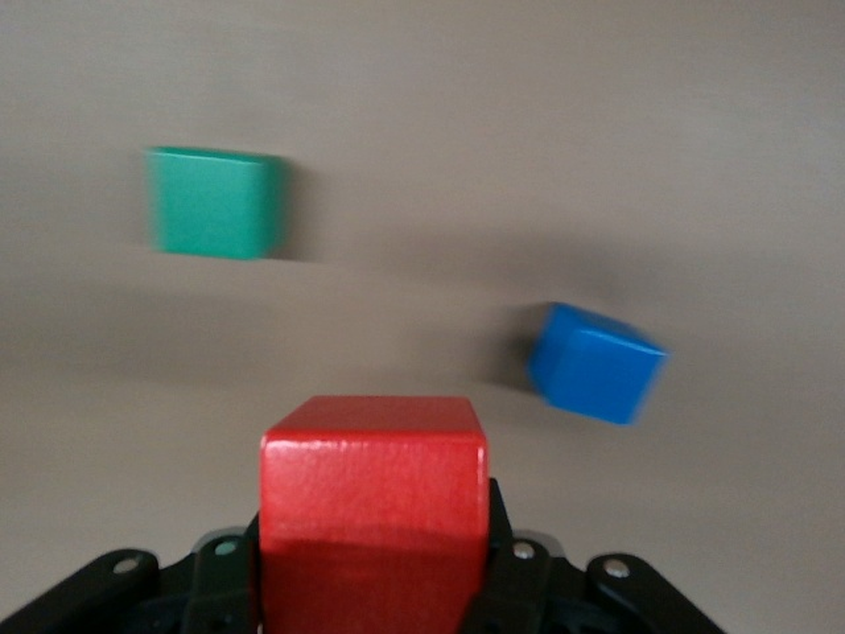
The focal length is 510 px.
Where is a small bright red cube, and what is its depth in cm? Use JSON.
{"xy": [374, 507], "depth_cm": 12.8}
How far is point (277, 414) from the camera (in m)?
0.33
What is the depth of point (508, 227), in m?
0.30
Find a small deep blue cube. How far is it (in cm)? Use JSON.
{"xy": [597, 361], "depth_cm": 27.4}
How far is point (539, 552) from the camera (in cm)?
11.4
